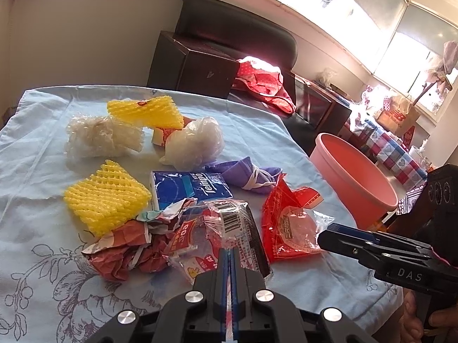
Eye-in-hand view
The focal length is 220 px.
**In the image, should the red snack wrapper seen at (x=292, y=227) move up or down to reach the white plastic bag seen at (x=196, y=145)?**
Up.

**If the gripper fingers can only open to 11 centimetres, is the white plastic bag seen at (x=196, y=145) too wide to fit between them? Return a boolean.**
False

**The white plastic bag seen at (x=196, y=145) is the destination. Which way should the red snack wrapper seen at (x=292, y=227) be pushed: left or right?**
Left.

